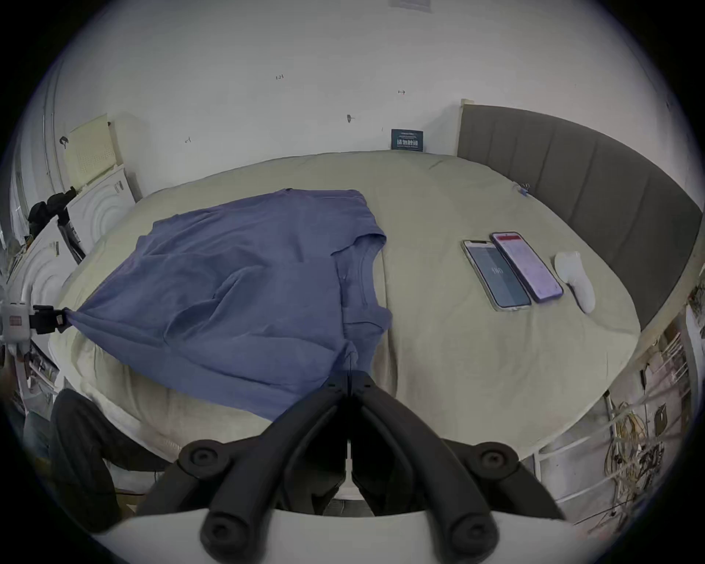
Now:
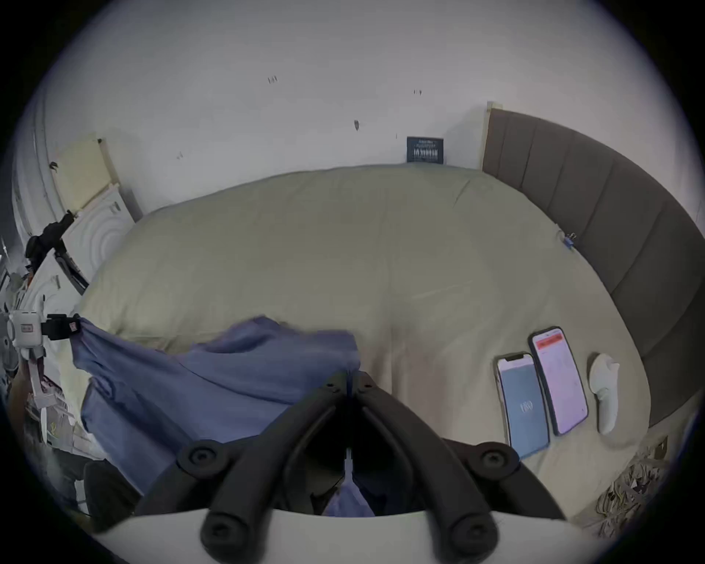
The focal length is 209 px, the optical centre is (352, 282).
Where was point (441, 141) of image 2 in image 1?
[420, 133]
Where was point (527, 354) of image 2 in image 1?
[489, 242]
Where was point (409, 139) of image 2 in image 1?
[393, 131]
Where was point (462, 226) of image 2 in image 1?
[432, 180]
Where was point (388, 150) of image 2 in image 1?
[374, 139]
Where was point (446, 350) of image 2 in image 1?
[421, 233]
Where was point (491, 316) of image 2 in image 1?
[455, 220]
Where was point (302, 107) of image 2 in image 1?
[302, 101]
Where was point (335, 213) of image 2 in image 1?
[331, 174]
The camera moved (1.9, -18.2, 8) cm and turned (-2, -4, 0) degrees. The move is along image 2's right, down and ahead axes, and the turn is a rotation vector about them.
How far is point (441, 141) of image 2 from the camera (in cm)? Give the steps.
Match in image 1: (420, 133)
Lens distortion: too large to triangulate
Estimated depth ≈ 76.2 cm
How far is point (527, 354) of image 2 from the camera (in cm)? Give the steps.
Match in image 1: (489, 242)
Lens distortion: too large to triangulate
Estimated depth ≈ 21.5 cm
